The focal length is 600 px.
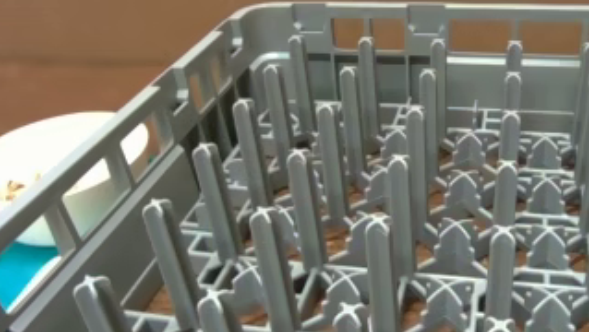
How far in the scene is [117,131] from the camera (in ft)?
1.133

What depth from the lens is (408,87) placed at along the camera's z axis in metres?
0.473

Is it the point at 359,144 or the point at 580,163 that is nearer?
the point at 580,163

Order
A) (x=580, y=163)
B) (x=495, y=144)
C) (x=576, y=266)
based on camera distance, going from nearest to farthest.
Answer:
(x=576, y=266)
(x=580, y=163)
(x=495, y=144)

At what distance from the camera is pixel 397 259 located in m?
0.322

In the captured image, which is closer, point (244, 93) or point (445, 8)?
point (445, 8)

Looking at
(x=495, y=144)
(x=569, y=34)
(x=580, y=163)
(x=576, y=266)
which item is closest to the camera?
(x=576, y=266)

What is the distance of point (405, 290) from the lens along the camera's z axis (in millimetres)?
321

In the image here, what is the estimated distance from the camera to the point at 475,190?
376mm

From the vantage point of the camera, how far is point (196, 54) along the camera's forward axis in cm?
43.0

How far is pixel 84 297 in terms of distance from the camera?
0.801 ft

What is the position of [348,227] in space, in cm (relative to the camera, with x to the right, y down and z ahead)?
(3.5, 4.0, 38.4)

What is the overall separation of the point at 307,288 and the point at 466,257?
0.302 ft

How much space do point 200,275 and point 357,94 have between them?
0.179 meters

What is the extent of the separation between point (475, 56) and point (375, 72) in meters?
0.079

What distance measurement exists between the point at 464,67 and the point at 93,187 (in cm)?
27.9

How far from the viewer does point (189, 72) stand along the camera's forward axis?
41.5cm

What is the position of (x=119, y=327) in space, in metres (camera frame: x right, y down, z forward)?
(-0.070, 0.066, 0.255)

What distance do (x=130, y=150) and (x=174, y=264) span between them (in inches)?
4.32

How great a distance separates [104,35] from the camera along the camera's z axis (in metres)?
0.719

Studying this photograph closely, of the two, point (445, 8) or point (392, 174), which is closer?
point (392, 174)

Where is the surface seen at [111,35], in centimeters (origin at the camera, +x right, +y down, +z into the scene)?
(-19.8, -14.4, 71.6)

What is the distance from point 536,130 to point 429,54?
0.352 ft
